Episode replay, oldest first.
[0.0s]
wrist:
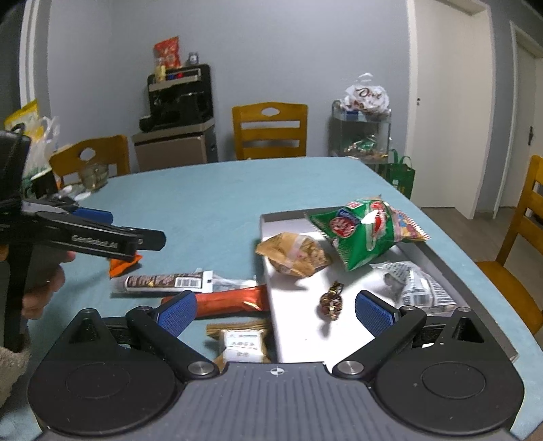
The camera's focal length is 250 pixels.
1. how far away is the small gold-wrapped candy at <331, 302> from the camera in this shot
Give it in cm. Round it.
23
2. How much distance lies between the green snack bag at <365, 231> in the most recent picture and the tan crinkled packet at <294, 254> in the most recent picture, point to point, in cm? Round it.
8
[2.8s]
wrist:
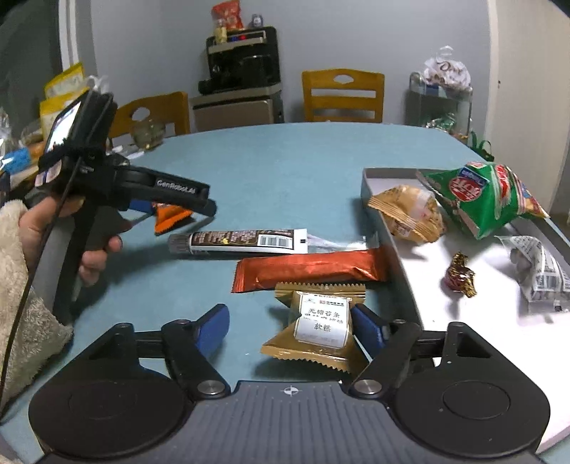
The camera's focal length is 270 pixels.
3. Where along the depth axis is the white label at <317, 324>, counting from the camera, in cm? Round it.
12
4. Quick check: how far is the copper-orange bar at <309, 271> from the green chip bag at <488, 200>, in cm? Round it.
17
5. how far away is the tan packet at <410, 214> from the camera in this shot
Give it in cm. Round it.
20
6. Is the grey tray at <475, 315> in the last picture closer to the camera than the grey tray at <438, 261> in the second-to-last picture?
yep
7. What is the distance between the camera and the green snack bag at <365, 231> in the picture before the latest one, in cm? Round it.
26
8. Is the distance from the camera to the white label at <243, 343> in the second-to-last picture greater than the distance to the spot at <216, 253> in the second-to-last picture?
nope
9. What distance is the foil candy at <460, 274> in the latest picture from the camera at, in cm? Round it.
17
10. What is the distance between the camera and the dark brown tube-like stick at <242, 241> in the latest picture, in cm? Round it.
23
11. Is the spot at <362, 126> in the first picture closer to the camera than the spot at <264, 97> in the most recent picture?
nope
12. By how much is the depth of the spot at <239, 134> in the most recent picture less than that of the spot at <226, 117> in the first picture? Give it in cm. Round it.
83
